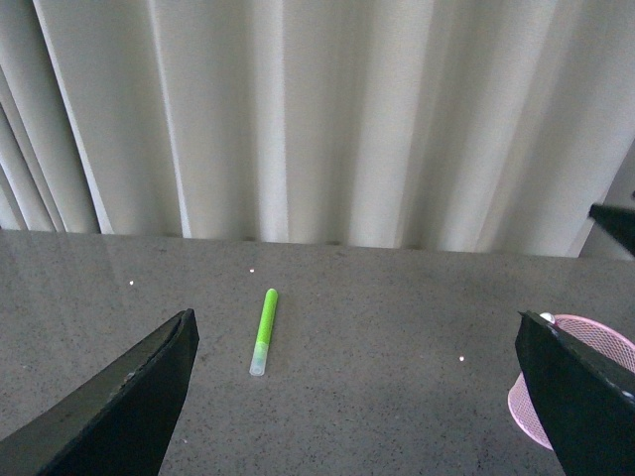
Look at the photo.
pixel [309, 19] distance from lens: 48 centimeters
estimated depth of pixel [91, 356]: 44 centimeters
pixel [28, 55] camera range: 51 centimeters
